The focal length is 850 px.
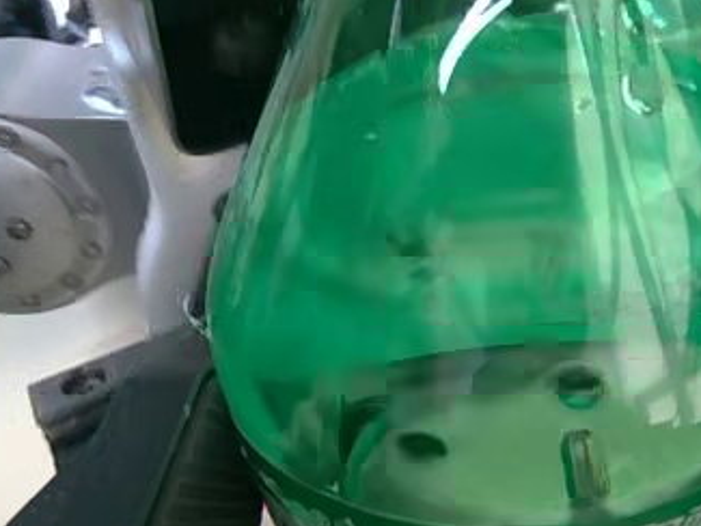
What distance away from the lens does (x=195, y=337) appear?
87mm

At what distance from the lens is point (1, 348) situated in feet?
1.401

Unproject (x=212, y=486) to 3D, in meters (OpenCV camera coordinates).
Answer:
(-0.011, 0.019, 0.073)

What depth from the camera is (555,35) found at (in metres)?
0.062

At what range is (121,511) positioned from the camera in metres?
0.064

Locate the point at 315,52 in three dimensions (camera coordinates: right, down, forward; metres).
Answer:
(-0.003, -0.017, 0.072)

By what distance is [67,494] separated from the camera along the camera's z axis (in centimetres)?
6.7

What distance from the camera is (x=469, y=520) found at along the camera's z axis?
0.062 metres

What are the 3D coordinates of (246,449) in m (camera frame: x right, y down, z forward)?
(-0.009, 0.017, 0.076)

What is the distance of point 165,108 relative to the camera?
0.374 feet

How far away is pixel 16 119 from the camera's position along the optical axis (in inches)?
7.48

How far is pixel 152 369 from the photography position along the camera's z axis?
0.081m
